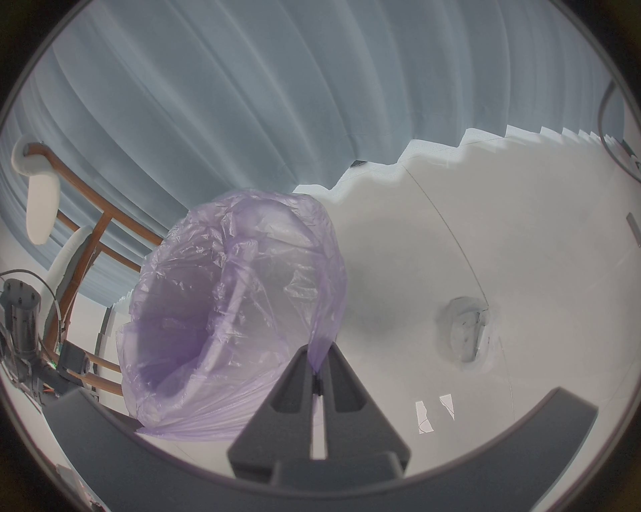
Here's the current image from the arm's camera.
**From this vantage point, how far off is the spot at pixel (x=401, y=169)?
Options: 28.2 centimeters | 66.9 centimeters | 43.4 centimeters**
43.4 centimeters

**camera to the spot at pixel (x=392, y=311) distance pls
Options: 2.8 centimeters | 12.7 centimeters | 6.0 centimeters | 27.0 centimeters**
27.0 centimeters

**Tell me which of the spot at pixel (x=449, y=299) and the spot at pixel (x=411, y=184) is more distant from the lens.
Options: the spot at pixel (x=449, y=299) | the spot at pixel (x=411, y=184)**
the spot at pixel (x=411, y=184)

**What distance separates the spot at pixel (x=371, y=260) from the camera?
Options: 50.3 centimeters | 75.3 centimeters | 33.6 centimeters**
33.6 centimeters

**What distance separates the spot at pixel (x=433, y=116) from the camera?
Options: 14.8 centimeters | 32.2 centimeters**
32.2 centimeters

**What's the distance to the spot at pixel (x=350, y=215) from the camera position?
Options: 64.1 centimeters | 97.6 centimeters | 42.1 centimeters**
42.1 centimeters

**How far off is the spot at pixel (x=401, y=169) from the spot at pixel (x=411, y=184)?
Options: 7.5 centimeters | 15.2 centimeters | 30.9 centimeters**
7.5 centimeters

